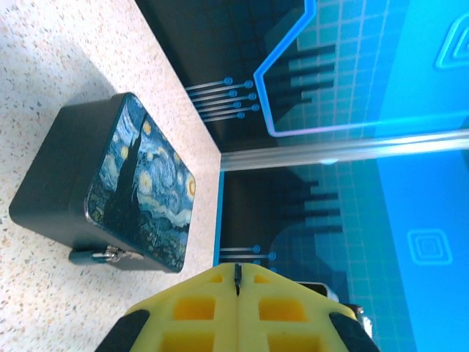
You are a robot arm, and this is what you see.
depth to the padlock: 10.4 inches.
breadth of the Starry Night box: 7.4 inches.
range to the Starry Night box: 10.4 inches.
